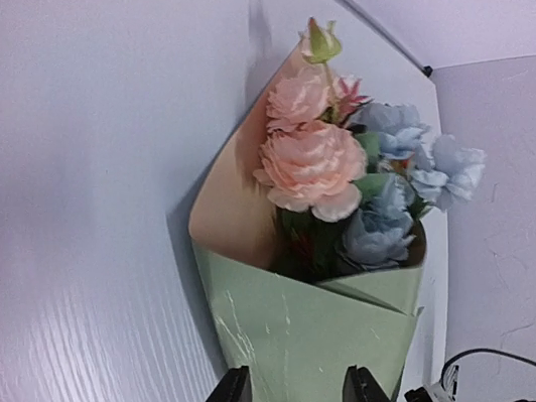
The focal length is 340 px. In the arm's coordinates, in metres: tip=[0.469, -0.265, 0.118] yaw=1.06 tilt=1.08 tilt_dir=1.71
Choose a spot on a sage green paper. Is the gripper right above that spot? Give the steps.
Sage green paper: pixel (297, 333)
Spot straight below the gripper: (126, 321)
Offset right in the picture ~ 0.091 m
Offset up in the picture ~ -0.015 m
Picture right, in the arm's axes = (cos(yaw), sin(yaw)) = (cos(1.06), sin(1.06)) = (0.489, 0.872)
Picture up, in the arm's axes = (-sin(yaw), cos(yaw)) = (-0.872, 0.489)
Move = offset right * picture right + offset up * picture up = 0.091 * (0.489, 0.872) + (-0.015) * (-0.872, 0.489) = (0.058, 0.072) m
Target = tip + move = (0.469, -0.265) + (0.058, 0.072) = (0.527, -0.193) m
Length of the move = sqrt(0.058**2 + 0.072**2) = 0.092 m
Lined up (within 0.02 m)? 0.092 >= 0.02, so no
